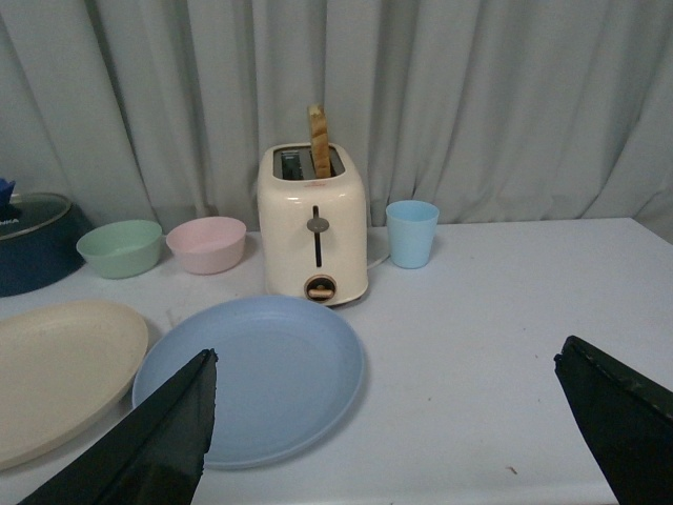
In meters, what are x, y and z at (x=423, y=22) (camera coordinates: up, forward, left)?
(0.313, 0.554, -0.115)

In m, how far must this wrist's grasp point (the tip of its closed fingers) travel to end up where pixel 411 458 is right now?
0.308

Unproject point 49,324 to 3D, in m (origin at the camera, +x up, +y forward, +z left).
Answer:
(-0.083, 0.514, 0.356)

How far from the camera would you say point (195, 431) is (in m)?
0.086

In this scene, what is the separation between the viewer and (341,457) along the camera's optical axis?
0.363 meters

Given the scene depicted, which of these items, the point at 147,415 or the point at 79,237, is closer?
the point at 147,415

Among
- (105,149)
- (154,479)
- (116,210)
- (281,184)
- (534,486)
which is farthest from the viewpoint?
(116,210)

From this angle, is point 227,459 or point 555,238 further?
point 555,238

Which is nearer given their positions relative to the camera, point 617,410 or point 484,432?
point 617,410

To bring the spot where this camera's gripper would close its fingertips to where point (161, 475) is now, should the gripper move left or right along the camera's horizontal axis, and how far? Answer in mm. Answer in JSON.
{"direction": "left", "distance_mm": 39}

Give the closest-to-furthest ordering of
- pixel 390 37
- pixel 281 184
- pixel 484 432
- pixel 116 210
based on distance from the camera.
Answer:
1. pixel 484 432
2. pixel 281 184
3. pixel 390 37
4. pixel 116 210

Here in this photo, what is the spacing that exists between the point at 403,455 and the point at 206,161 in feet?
1.671

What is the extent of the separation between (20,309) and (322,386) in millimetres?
438

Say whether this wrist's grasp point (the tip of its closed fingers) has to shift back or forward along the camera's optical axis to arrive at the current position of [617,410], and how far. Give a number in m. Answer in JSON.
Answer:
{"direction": "back", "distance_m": 0.020}

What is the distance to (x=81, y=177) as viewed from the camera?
2.124ft

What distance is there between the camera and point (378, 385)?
435 mm

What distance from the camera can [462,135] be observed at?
0.653 metres

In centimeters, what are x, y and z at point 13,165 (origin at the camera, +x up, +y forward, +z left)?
(14.2, 63.8, 49.8)

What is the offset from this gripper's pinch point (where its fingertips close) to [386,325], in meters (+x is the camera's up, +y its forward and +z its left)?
(-0.062, 0.422, -0.054)

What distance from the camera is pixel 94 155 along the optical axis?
630 millimetres

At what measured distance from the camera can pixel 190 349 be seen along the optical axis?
470 millimetres

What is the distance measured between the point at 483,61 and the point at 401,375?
45.4 centimetres

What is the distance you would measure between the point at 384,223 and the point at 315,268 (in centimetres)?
27.6

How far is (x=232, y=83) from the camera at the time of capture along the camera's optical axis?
0.580 m

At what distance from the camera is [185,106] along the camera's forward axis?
1.964ft

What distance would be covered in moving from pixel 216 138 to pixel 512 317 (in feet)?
1.592

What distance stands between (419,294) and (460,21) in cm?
37.1
